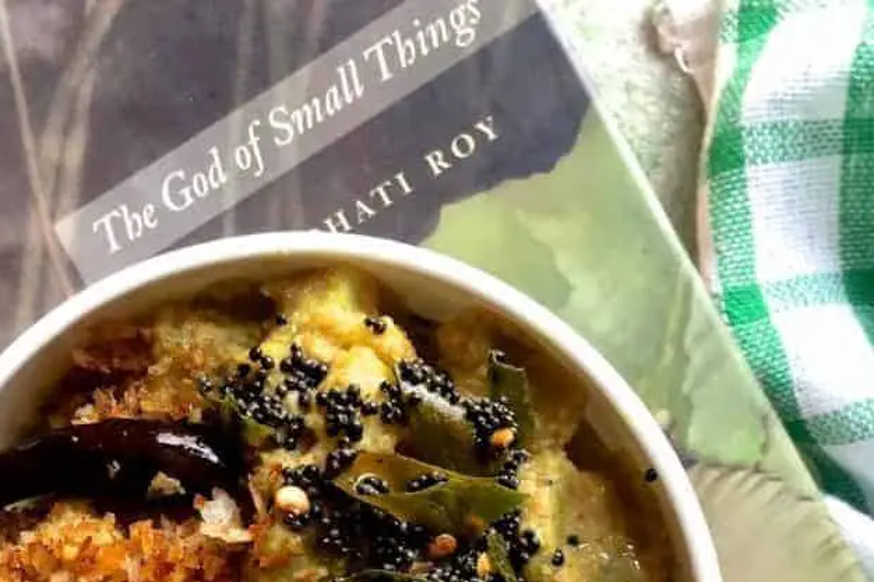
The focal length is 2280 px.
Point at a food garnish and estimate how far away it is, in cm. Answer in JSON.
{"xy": [84, 471], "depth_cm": 33.7}
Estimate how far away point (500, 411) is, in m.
0.341
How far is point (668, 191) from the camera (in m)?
0.418
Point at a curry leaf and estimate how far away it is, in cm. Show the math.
Position in the image: (433, 500)
Edge pixels: (338, 476), (517, 508)
Span in the image = sqrt((517 - 338)**2 + (508 - 476)**2) = 182 px
Actual span ~ 2.7 cm
Distance = focal length * actual span / span in the image = 2280 * 2.7 / 182 = 33.8 cm
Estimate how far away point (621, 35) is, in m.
0.418
